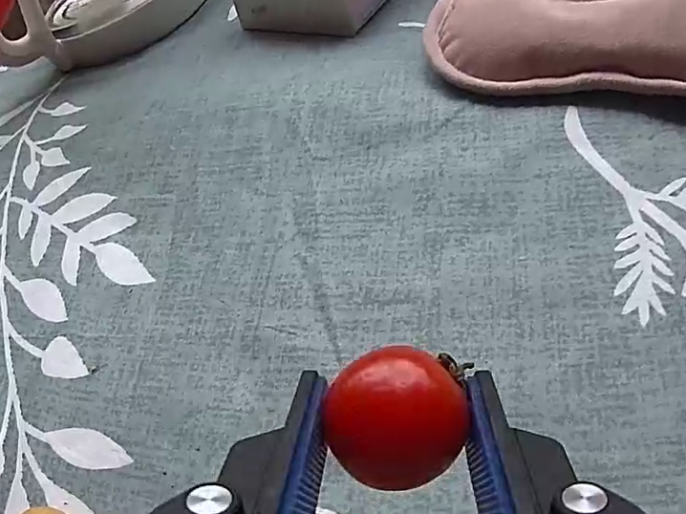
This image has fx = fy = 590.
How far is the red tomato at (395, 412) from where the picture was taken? Close to 104 millimeters.
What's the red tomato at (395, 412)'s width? I'd estimate 28 millimeters.
